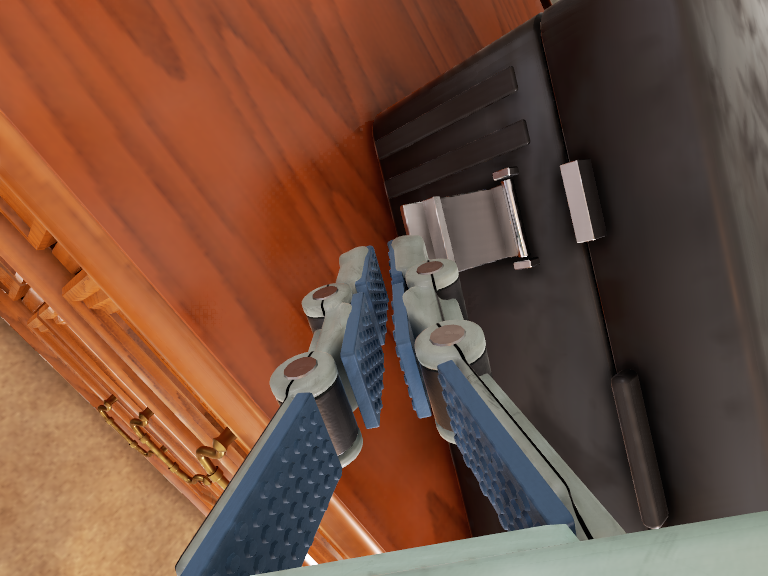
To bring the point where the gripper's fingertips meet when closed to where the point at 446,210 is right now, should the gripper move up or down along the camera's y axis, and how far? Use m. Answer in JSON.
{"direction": "up", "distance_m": 0.038}

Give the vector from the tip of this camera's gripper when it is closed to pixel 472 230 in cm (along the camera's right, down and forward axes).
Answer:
(4.1, -2.9, 6.6)

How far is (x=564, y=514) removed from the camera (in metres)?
0.065

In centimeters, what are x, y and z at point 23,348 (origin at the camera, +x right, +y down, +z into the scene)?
(-59.4, 10.0, 80.4)

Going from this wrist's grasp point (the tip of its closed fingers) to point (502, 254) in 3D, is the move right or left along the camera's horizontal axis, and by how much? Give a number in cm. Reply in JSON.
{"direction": "right", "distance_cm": 5.8}

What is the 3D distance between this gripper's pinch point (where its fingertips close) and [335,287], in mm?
25

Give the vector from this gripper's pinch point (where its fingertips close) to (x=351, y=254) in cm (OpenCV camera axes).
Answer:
(-1.3, -1.4, 0.5)

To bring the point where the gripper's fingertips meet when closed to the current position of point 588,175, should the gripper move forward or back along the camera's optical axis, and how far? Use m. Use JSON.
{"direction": "forward", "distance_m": 0.035}

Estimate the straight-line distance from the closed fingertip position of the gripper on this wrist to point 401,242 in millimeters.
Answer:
18

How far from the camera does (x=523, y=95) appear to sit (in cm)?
22.5

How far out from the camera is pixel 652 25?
18.1 cm

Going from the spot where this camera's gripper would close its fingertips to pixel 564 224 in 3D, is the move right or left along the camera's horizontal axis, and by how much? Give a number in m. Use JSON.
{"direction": "right", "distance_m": 0.081}

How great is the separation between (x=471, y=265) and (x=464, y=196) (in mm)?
33

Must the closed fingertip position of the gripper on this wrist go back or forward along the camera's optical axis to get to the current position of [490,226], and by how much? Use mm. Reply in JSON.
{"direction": "forward", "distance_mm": 72}

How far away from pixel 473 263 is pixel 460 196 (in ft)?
0.107

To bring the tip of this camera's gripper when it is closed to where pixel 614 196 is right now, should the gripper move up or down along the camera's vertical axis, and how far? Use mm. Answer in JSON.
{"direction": "up", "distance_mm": 40}

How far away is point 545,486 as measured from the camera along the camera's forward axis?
69 millimetres

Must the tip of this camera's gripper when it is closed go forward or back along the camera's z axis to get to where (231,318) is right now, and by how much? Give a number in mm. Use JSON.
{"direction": "forward", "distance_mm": 70}

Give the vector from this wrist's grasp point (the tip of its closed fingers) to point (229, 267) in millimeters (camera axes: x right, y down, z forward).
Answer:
(-78, -12, 72)

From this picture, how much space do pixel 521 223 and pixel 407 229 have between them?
5.8 cm
